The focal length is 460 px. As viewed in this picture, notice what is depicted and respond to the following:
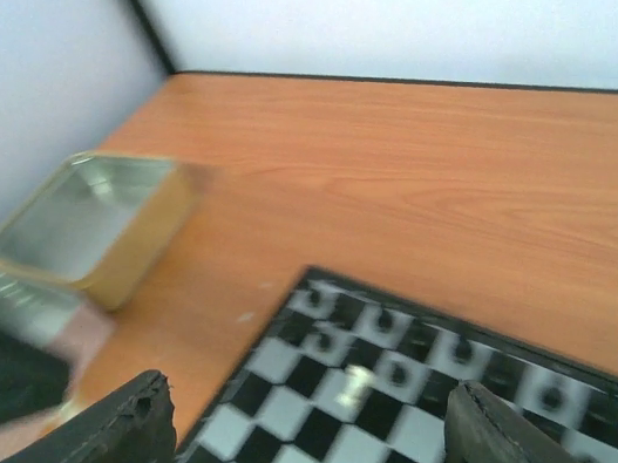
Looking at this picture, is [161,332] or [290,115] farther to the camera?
[290,115]

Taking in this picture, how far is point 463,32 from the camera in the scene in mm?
561

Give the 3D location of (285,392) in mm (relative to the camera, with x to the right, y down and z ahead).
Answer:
(-18, 122, 347)

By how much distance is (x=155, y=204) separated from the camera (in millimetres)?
501

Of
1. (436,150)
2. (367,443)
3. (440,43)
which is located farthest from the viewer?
(440,43)

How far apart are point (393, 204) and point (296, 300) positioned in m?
0.15

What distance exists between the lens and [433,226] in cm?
43.9

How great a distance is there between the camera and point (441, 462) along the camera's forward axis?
0.944 ft

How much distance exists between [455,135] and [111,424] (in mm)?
508

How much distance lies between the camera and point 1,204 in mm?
674

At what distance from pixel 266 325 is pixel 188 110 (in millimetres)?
452

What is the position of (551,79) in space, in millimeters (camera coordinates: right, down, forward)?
(292, -183, 551)

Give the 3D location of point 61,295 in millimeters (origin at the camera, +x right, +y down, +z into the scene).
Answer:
(-252, 66, 461)

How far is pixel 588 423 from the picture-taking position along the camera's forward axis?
281 millimetres

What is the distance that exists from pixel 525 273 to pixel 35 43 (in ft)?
2.37

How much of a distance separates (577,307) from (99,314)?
440mm

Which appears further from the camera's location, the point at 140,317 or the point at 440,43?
the point at 440,43

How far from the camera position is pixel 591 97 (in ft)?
1.64

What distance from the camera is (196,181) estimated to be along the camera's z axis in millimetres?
588

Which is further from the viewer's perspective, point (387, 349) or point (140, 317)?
point (140, 317)

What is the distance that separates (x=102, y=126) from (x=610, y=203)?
0.75 metres

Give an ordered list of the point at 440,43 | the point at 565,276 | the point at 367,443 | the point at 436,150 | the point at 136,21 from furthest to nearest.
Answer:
the point at 136,21, the point at 440,43, the point at 436,150, the point at 565,276, the point at 367,443

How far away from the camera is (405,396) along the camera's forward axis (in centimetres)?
32.1
